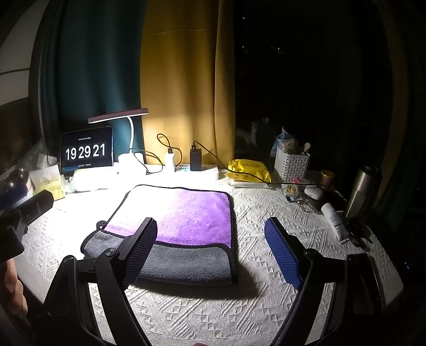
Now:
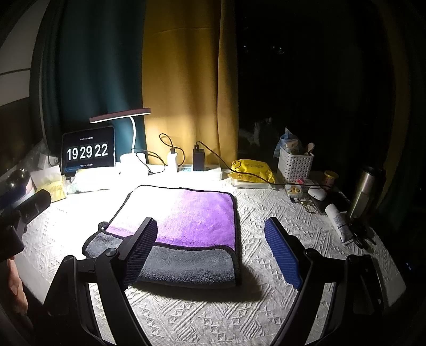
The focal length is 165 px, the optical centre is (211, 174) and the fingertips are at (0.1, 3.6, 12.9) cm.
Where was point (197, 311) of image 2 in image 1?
[194, 308]
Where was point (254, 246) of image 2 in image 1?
[251, 245]
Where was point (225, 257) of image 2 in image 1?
[222, 254]
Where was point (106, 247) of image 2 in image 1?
[105, 246]
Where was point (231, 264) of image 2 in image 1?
[227, 261]
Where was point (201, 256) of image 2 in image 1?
[198, 254]
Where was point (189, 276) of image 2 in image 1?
[186, 273]
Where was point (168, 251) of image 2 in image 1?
[165, 249]
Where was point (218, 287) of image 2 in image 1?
[215, 284]
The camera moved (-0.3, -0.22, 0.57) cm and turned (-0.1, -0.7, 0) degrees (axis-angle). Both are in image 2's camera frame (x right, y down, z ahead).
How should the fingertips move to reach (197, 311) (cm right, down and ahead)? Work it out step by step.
Same point in image 1: (194, 308)
Lens distortion: too large to triangulate
Estimated depth: about 18.0 cm
Right of the camera: about -2.0 cm
Down from the camera: about 20.4 cm
From the fingertips = (right, down, depth) - fingertips = (-2.0, 20.4, 18.0) - (0.1, 3.6, 12.9) = (-2.1, 16.8, 5.1) cm
If I closed now, would that point be between the fingertips? no
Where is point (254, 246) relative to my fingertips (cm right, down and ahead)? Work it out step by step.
Same point in image 1: (251, 245)
Lens distortion: small
With the camera's turn undone = (251, 245) rotated by (0.1, 0.7, 0) degrees = (253, 245)
Shift in x = 253 - 254 = -1 px, too small to triangulate
Estimated depth: about 30.1 cm
Right of the camera: about 8.8 cm
Down from the camera: about 14.7 cm
From the fingertips = (right, down, depth) - fingertips = (8.8, 14.7, 30.1) - (0.1, 3.6, 12.9) = (8.7, 11.1, 17.2) cm
If I closed now, would that point be between the fingertips? no
